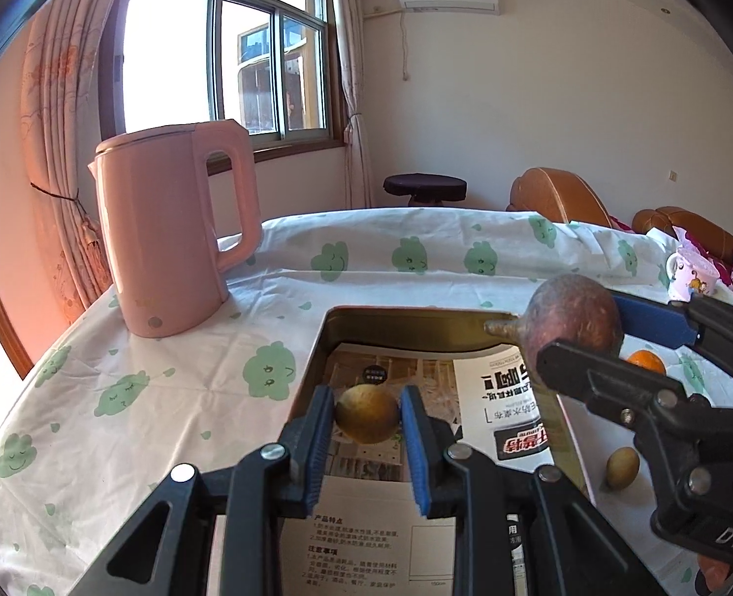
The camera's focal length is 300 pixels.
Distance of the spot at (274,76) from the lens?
That's 1.366m.
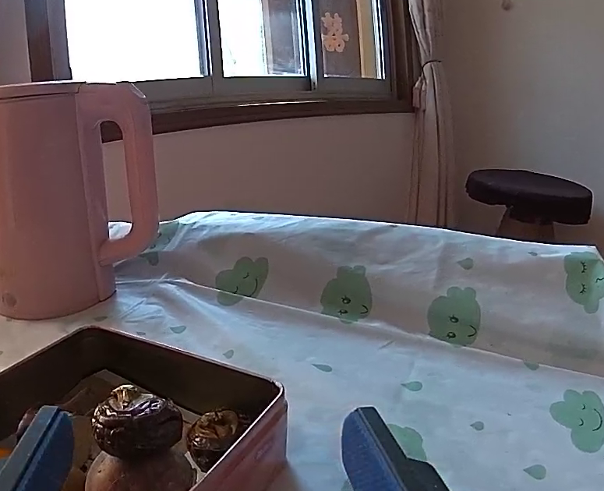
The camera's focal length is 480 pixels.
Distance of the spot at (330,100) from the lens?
That's 1.826m.
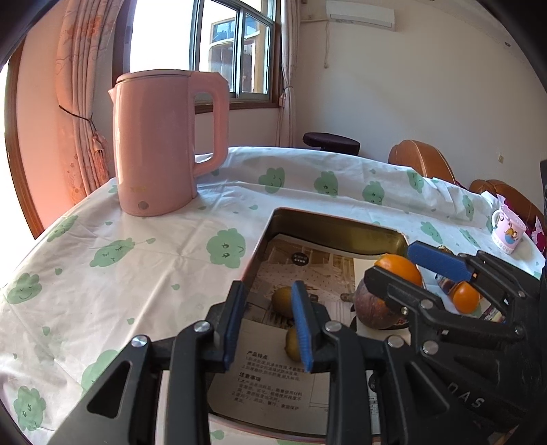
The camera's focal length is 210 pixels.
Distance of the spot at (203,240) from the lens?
That's 0.242m.
